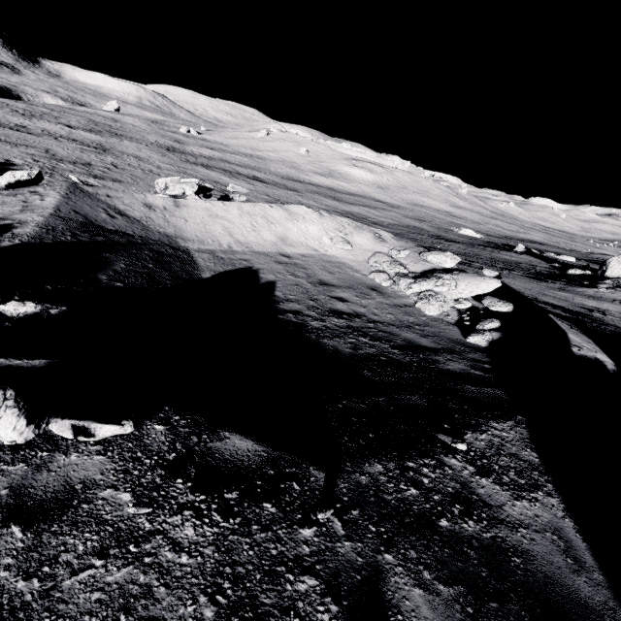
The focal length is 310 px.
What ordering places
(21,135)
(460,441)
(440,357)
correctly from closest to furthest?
(460,441)
(440,357)
(21,135)

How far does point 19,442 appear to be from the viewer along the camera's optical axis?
102 inches

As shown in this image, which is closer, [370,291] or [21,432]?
[21,432]

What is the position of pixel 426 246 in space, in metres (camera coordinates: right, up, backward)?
(13.79, 7.56, -36.94)

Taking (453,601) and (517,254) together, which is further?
(517,254)

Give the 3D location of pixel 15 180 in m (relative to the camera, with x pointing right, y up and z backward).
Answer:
(-11.02, 4.83, -11.58)

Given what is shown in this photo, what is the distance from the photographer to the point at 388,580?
2.30 meters

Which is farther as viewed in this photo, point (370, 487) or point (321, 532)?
point (370, 487)

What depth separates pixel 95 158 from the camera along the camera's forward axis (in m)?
43.9

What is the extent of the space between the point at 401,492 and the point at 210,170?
66.4 m

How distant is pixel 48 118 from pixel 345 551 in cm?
9695

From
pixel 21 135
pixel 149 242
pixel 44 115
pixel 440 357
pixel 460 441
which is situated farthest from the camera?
pixel 44 115

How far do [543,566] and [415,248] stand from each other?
12.9m

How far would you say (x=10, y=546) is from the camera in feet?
7.00

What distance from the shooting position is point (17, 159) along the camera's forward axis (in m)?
33.8

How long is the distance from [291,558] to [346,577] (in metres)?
0.42

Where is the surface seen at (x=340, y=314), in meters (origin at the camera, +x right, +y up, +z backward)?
(0.78, -0.12, -8.23)

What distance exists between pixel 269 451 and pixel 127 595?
146cm

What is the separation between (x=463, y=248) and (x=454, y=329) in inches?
1485

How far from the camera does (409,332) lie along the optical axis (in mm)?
7875

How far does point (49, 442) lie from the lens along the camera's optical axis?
285cm

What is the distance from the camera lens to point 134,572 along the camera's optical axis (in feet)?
6.97

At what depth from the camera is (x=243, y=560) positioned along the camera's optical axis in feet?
7.50
